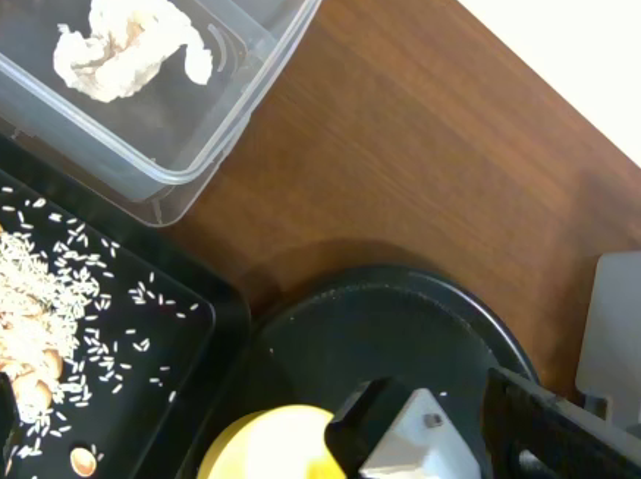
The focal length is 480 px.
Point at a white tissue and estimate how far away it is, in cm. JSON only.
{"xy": [126, 37], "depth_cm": 29.5}
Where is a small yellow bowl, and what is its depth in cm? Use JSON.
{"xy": [266, 447], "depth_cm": 29.0}
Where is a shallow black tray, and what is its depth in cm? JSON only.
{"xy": [178, 293], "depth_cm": 32.4}
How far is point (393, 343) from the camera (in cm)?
38.9
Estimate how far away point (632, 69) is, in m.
0.496
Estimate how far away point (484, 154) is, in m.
0.482
